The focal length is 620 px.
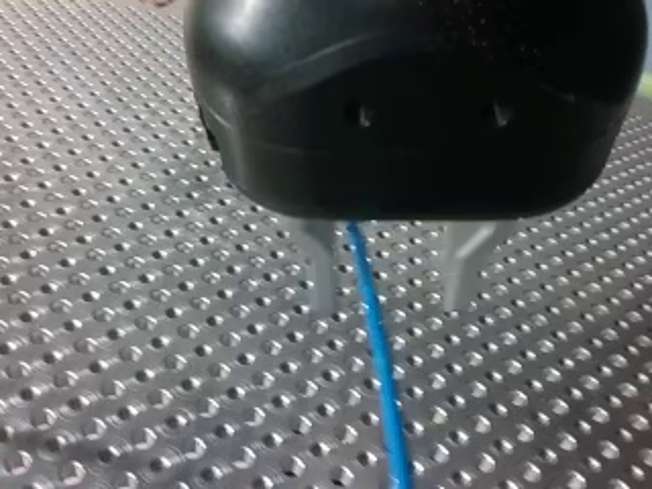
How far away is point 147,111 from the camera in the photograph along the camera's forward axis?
46.0 cm

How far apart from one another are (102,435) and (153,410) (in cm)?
2.2

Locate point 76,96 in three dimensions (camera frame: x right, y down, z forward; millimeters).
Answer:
(-181, -107, 462)

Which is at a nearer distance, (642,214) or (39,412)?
(39,412)

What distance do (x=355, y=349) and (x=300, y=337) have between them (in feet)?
0.09

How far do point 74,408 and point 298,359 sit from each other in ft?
0.32

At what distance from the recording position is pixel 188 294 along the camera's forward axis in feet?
1.04

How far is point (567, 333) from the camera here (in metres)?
0.34

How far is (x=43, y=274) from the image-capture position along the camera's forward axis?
0.32 meters

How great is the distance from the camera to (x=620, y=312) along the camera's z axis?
0.36 m

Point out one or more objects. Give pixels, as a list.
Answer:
- blue cable [375, 357]

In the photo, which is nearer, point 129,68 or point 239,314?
point 239,314

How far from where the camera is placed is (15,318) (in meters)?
0.29

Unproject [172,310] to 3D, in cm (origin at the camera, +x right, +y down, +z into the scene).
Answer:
(-7.6, 3.3, 30.9)

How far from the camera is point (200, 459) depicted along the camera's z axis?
0.25 m

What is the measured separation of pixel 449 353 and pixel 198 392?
126mm

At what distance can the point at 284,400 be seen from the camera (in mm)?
276

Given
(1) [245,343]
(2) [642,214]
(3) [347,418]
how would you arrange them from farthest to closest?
(2) [642,214], (1) [245,343], (3) [347,418]
